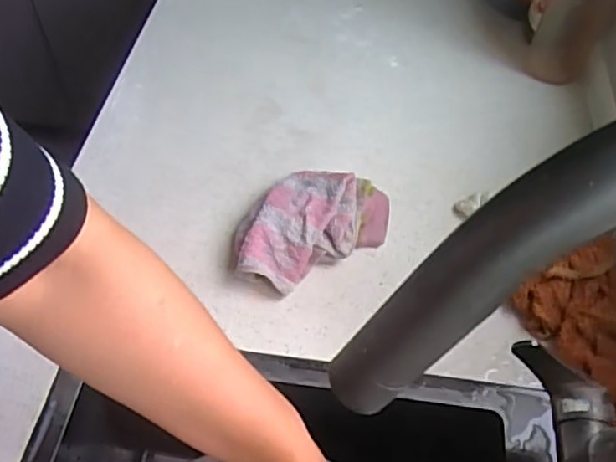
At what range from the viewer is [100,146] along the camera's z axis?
0.67 meters

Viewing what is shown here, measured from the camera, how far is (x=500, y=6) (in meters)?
0.86

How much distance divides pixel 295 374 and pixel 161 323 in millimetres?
202

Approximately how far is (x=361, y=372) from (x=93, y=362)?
23.2 centimetres

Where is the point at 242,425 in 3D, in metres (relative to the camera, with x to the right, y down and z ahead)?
(-0.042, 0.124, 0.383)

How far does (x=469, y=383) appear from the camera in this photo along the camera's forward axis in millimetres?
525

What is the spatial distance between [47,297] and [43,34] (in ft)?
3.98

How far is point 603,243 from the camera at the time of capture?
1.828 feet

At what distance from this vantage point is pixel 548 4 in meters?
0.75

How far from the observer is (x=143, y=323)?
34.9cm

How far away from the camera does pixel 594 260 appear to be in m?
0.55

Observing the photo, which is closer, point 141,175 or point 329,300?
point 329,300

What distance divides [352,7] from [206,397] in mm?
652

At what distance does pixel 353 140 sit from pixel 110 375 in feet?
1.38

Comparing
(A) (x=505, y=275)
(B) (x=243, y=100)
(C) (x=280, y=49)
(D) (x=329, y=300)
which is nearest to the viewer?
(A) (x=505, y=275)

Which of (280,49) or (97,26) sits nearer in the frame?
(280,49)

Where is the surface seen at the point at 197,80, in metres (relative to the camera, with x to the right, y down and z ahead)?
(-0.145, -0.196, 0.784)

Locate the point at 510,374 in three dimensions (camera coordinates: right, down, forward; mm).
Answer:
(179, 127, 532)

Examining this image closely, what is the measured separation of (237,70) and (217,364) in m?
0.54

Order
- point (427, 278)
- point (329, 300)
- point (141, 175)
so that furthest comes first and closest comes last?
1. point (141, 175)
2. point (329, 300)
3. point (427, 278)

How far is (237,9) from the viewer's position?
0.90m

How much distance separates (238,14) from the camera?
2.926 feet

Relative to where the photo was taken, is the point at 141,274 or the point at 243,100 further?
the point at 243,100
